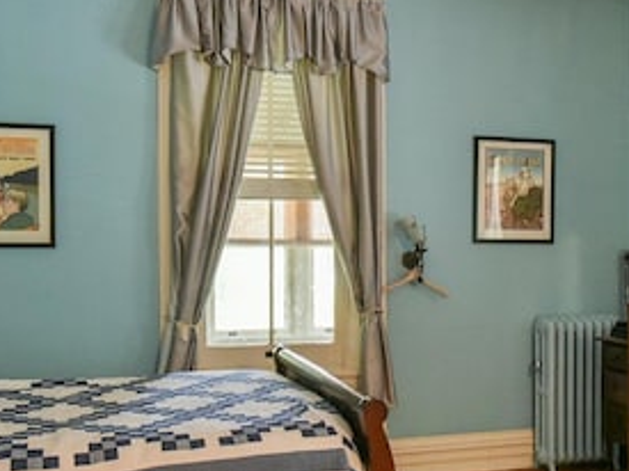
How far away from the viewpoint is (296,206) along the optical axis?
415cm

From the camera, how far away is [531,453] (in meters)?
4.39

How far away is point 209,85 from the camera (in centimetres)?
397

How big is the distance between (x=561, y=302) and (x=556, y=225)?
17.6 inches

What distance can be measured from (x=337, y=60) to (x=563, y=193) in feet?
5.02

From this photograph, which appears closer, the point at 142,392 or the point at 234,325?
the point at 142,392

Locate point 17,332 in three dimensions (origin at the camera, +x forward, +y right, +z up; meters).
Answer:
(3.82, -1.40, -0.46)

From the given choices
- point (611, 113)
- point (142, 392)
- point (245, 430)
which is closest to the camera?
point (245, 430)

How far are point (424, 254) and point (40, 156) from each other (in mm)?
1985

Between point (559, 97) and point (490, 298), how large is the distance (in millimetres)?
1220

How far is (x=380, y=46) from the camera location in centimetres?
410

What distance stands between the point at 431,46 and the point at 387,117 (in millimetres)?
468

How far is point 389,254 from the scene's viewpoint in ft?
13.9

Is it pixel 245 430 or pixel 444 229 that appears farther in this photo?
pixel 444 229

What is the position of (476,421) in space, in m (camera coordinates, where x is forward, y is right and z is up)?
(4.35, 0.91, -1.04)

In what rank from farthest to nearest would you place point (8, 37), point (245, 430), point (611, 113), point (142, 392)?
1. point (611, 113)
2. point (8, 37)
3. point (142, 392)
4. point (245, 430)

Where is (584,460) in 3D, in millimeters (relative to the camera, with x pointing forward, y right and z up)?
(4295, 1500, -1250)

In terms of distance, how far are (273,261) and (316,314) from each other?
36 centimetres

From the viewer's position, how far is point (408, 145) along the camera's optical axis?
168 inches

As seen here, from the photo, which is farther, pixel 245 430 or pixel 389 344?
pixel 389 344

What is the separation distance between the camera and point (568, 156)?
4515 mm

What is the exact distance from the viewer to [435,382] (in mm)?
4297

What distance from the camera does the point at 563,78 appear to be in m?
4.51
